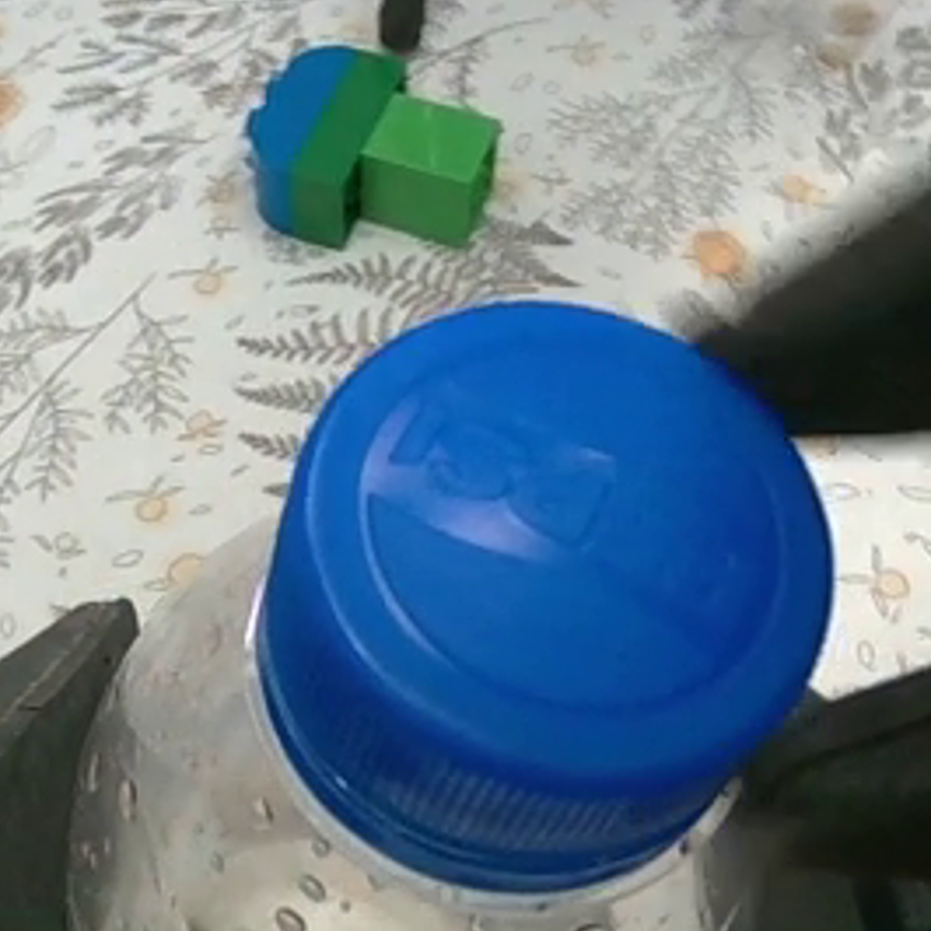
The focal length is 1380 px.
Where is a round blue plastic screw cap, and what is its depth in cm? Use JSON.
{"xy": [544, 600], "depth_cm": 6.8}
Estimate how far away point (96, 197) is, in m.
0.477
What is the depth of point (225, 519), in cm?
40.8
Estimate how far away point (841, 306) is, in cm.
7.3
